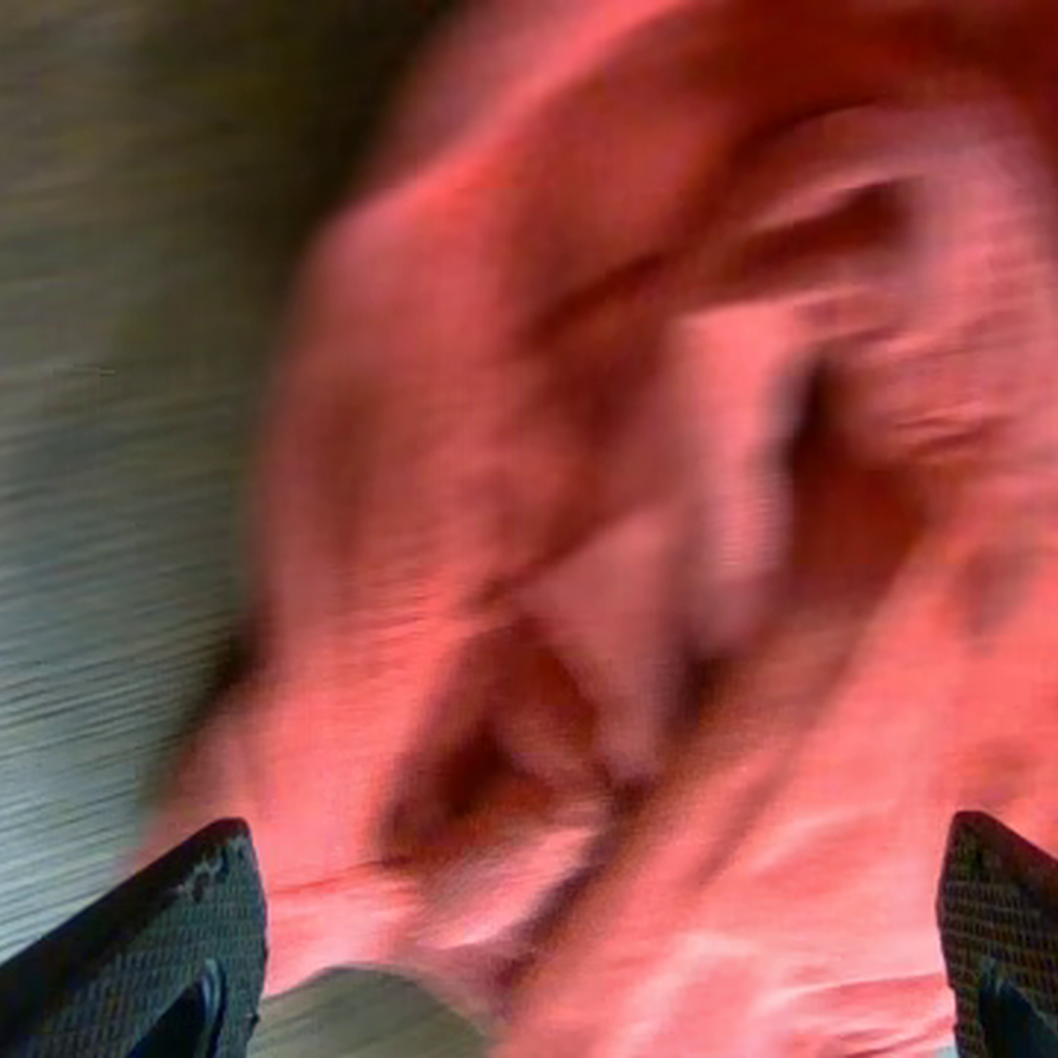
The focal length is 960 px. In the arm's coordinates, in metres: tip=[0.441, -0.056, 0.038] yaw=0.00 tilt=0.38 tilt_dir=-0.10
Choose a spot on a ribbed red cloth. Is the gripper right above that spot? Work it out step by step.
Ribbed red cloth: pixel (674, 650)
Going straight down, the gripper lands at: (478, 626)
Offset right in the picture ≈ 0.028 m
Offset up in the picture ≈ -0.007 m
Picture right, in the arm's axes = (cos(yaw), sin(yaw)) = (cos(0.00), sin(0.00)) = (1.000, 0.000)
Picture up, in the arm's axes = (-sin(yaw), cos(yaw)) = (0.000, 1.000)
Move = offset right * picture right + offset up * picture up = 0.028 * (1.000, 0.000) + (-0.007) * (0.000, 1.000) = (0.028, -0.007) m
Target = tip + move = (0.441, -0.056) + (0.028, -0.007) = (0.469, -0.063) m
Length of the move = sqrt(0.028^2 + (-0.007)^2) = 0.029 m
Lined up (within 0.02 m)? 0.029 >= 0.02, so no
